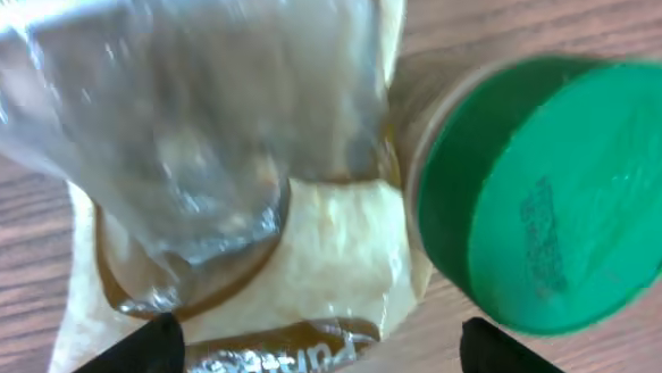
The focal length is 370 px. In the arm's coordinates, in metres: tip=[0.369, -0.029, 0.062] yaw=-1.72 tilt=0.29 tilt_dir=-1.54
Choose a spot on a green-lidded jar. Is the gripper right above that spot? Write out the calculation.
Green-lidded jar: at (553, 160)
Spot straight below the gripper: (308, 280)
Offset right in the picture ≈ 0.041 m
Offset up in the picture ≈ 0.048 m
Picture right, in the arm's axes = (cos(yaw), sin(yaw)) = (cos(-1.72), sin(-1.72)) = (-0.149, -0.989)
Picture up, in the arm's axes = (-sin(yaw), cos(yaw)) = (0.989, -0.149)
Move = offset right * picture right + offset up * picture up = 0.041 * (-0.149, -0.989) + 0.048 * (0.989, -0.149) = (0.041, -0.048) m
New position = tip + move = (0.369, -0.029) + (0.041, -0.048) = (0.410, -0.077) m
Length of the move = sqrt(0.041^2 + (-0.048)^2) = 0.063 m
Lined up (within 0.02 m)? 0.063 >= 0.02, so no
